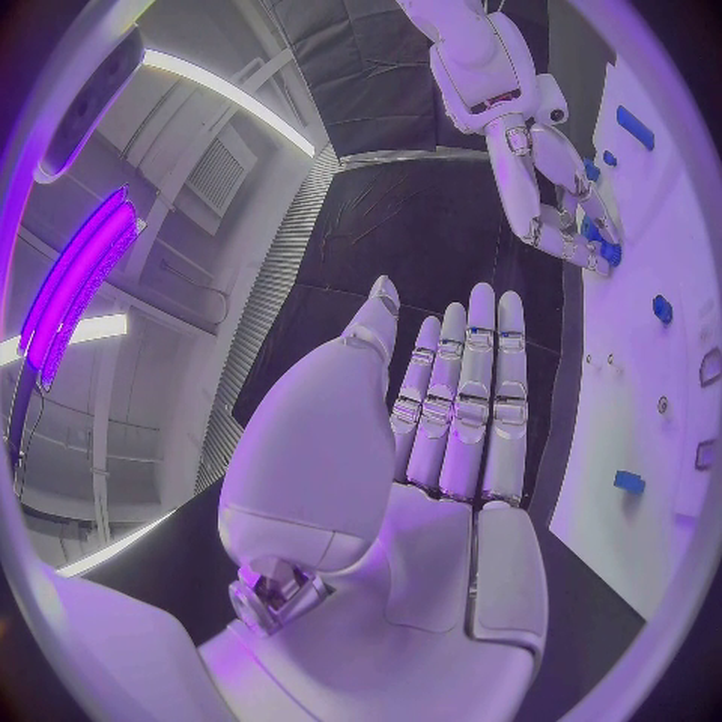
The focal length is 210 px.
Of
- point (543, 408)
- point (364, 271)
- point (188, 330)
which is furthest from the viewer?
point (188, 330)

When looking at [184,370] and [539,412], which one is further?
[184,370]

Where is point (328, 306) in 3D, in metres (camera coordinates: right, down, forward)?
(-0.168, -0.223, 0.950)

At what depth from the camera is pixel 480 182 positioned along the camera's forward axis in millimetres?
739

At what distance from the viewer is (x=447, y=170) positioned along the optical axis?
829mm

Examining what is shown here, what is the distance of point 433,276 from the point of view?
752mm

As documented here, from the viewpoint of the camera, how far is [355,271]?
923 millimetres

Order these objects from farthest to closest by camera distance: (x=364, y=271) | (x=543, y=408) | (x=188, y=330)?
(x=188, y=330)
(x=364, y=271)
(x=543, y=408)

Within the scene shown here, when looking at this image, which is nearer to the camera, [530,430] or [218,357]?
[530,430]

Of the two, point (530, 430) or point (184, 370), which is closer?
point (530, 430)

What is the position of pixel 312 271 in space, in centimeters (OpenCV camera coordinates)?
(-28.5, -41.0, 105.8)

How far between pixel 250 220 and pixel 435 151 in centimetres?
145.7

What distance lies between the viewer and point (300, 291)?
106.3cm

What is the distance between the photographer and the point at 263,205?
1407 mm

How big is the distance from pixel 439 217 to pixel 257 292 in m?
1.188

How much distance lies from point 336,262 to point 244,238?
101.6 cm

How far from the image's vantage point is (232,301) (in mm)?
1357

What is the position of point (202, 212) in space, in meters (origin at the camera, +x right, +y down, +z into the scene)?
(-1.356, -1.020, 1.208)

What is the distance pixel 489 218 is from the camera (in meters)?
0.687

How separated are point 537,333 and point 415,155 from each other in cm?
102.8

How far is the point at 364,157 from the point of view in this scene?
3.635 feet

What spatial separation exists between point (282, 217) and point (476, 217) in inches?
55.82

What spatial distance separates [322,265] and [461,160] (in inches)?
35.46
